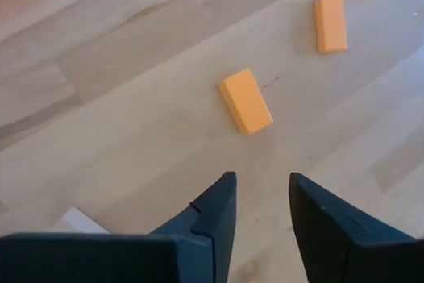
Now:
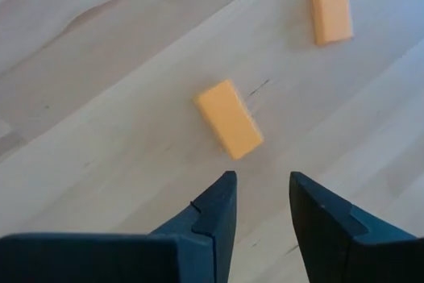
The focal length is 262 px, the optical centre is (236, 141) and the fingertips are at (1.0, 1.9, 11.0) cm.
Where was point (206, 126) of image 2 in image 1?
[226, 107]
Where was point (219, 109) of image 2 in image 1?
[240, 90]
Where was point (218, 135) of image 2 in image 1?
[237, 113]
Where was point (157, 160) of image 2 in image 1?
[183, 133]
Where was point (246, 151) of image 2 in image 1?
[259, 128]
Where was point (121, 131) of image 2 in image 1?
[157, 104]
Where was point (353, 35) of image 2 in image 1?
[347, 48]
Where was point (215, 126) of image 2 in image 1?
[235, 103]
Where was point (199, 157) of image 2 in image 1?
[217, 133]
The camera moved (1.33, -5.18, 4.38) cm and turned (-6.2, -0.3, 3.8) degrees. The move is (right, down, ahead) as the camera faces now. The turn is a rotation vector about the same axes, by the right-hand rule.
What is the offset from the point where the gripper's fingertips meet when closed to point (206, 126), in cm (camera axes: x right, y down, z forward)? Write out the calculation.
Same point in image 1: (226, 107)
Lens distortion: small
With the camera's turn undone = (226, 107) rotated by (6.2, 0.3, -3.8) degrees = (224, 78)
Shift in y = 78 - 126 = -48 px
Pixels from centre = 78 - 141 = -63 px
Depth = (focal length * move down - pixels from centre * move ahead) / shift = (262 * (-5.18) - (-63) * 4.38) / (-48) = (-1357.16 - (-275.94)) / (-48) = -1081.22 / (-48) = 22.5 cm
Right of the camera = (x - centre x) * depth / focal length = (206 - 236) * 22.5 / 262 = -2.6 cm
Down from the camera = (y - centre y) * depth / focal length = (126 - 141) * 22.5 / 262 = -1.3 cm
From the fingertips = (right, down, depth) - fingertips = (-2.6, -1.3, 22.5) - (1.0, 1.9, 11.0) = (-3.6, -3.2, 11.5) cm
Between the fingers? no
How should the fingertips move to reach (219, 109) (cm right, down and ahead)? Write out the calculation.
Same point in image 1: (240, 90)
Lens distortion: small
With the camera's turn undone = (240, 90) rotated by (6.2, 0.3, -3.8) degrees = (237, 60)
Shift in y = 60 - 109 = -49 px
Pixels from centre = 60 - 141 = -81 px
Depth = (focal length * move down - pixels from centre * move ahead) / shift = (262 * (-5.18) - (-81) * 4.38) / (-49) = (-1357.16 - (-354.78)) / (-49) = -1002.38 / (-49) = 20.5 cm
Right of the camera = (x - centre x) * depth / focal length = (219 - 236) * 20.5 / 262 = -1.3 cm
Down from the camera = (y - centre y) * depth / focal length = (109 - 141) * 20.5 / 262 = -2.5 cm
From the fingertips = (right, down, depth) - fingertips = (-1.3, -2.5, 20.5) - (1.0, 1.9, 11.0) = (-2.3, -4.4, 9.5) cm
Between the fingers? no
